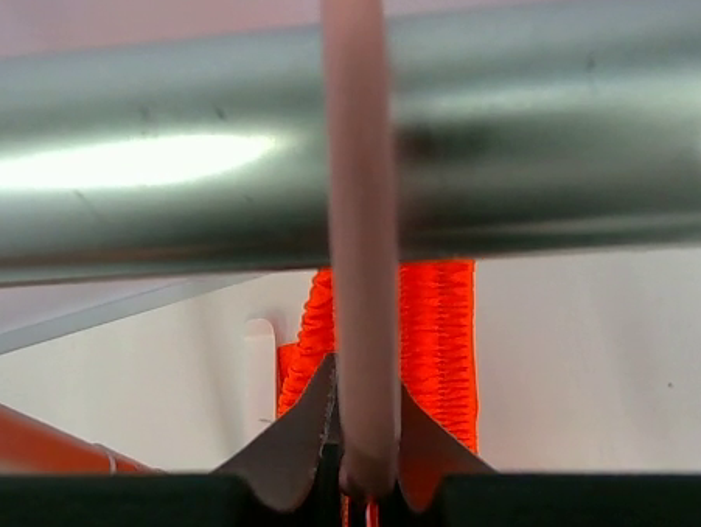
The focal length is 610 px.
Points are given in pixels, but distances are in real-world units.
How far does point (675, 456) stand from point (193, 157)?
0.510 metres

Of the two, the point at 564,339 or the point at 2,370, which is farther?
the point at 2,370

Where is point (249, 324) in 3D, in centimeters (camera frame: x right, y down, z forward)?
(-9.2, 5.6, 55.6)

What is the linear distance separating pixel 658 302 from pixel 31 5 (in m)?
0.523

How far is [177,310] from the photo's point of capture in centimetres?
59.6

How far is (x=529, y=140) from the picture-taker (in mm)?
86

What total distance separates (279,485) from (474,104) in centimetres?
5.7

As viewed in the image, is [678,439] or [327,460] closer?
[327,460]

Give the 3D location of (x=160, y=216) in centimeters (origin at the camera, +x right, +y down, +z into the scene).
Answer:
(-2.8, -0.7, 9.2)

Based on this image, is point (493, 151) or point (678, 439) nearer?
point (493, 151)

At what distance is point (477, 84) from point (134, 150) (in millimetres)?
50

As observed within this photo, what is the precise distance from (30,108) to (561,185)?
0.079m

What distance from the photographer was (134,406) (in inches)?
21.79

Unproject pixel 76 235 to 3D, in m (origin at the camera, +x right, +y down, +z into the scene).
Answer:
(-0.042, -0.004, 0.095)

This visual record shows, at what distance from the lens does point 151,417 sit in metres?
0.546

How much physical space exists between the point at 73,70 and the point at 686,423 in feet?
1.739

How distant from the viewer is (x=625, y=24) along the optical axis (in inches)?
3.45

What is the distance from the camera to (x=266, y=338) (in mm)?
550

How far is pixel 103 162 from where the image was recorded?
0.090 meters

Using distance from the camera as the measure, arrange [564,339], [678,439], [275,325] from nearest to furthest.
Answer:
[678,439]
[564,339]
[275,325]

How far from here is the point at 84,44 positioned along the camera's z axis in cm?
36.4

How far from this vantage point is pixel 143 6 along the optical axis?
354 mm

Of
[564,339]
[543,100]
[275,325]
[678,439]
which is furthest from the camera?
[275,325]
